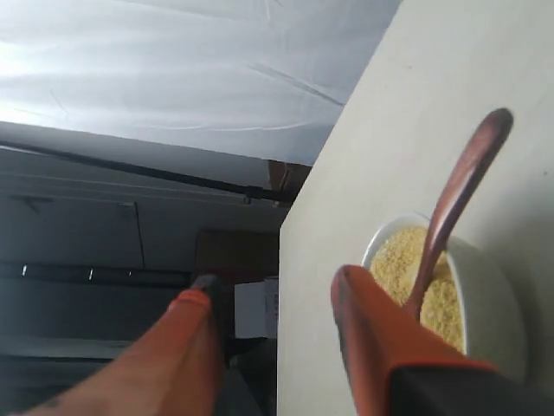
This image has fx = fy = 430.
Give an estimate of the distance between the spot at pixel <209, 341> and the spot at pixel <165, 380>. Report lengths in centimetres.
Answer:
3.2 centimetres.
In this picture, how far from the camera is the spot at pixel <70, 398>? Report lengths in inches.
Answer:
2.6 inches.
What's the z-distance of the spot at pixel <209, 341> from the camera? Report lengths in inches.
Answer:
4.0 inches.
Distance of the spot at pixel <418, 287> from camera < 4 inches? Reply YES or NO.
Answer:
NO.
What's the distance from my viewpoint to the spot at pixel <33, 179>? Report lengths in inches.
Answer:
59.2 inches.
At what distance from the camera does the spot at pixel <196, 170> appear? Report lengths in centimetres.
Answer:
91.7 centimetres.
